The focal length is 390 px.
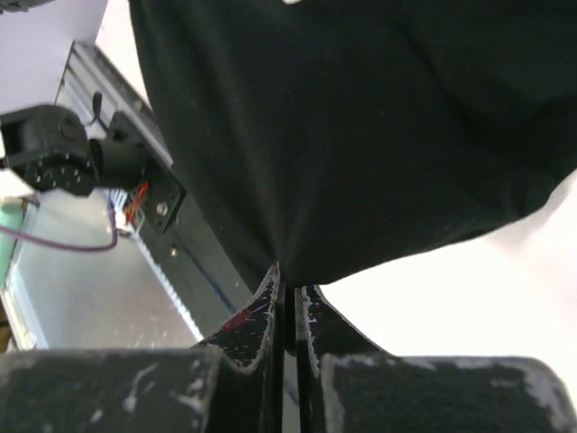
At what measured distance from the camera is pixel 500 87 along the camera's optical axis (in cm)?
23.9

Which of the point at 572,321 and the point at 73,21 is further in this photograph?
the point at 73,21

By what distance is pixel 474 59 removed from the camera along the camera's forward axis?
250mm

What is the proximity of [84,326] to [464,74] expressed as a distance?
2.105 feet

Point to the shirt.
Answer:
(389, 117)

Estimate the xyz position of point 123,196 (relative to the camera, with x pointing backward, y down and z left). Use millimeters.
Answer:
(-552, -28, 229)

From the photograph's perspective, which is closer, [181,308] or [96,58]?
[181,308]

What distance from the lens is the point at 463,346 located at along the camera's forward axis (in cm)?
26.5

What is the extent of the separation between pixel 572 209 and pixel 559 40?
0.101m

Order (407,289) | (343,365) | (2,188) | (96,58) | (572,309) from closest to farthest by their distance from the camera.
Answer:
(343,365), (572,309), (407,289), (2,188), (96,58)

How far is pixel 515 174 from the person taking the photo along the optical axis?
23.4cm

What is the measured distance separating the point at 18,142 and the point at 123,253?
20.1 cm

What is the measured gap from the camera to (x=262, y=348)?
2.95 inches

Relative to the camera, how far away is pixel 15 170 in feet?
1.316

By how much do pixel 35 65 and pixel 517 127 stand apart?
2.400 feet

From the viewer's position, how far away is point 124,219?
21.62 inches

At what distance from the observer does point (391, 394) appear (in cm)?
3.1

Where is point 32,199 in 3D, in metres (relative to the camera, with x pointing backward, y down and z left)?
(-0.762, -0.032, 0.493)
